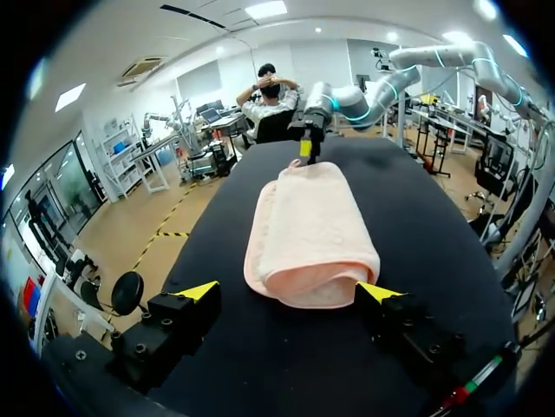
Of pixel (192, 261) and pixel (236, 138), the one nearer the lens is pixel (192, 261).
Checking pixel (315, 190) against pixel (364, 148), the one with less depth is pixel (315, 190).
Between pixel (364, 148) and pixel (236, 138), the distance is 185.6 cm.
